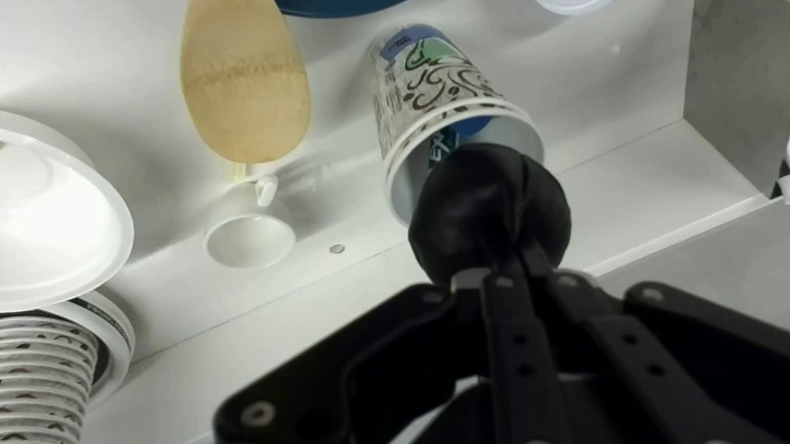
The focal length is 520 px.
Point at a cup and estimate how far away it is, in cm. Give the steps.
Location: (251, 238)
Edges: (203, 240), (287, 213)
Apparent size = √((287 - 203)² + (240 - 213)²) = 88 px
Physical size ≈ 6.0 cm
Distance from the camera = focal length · physical size / apparent size = 520 · 6.0 / 88 = 35.5 cm
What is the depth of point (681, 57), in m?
0.427
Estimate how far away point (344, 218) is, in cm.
45.7
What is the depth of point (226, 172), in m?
0.384
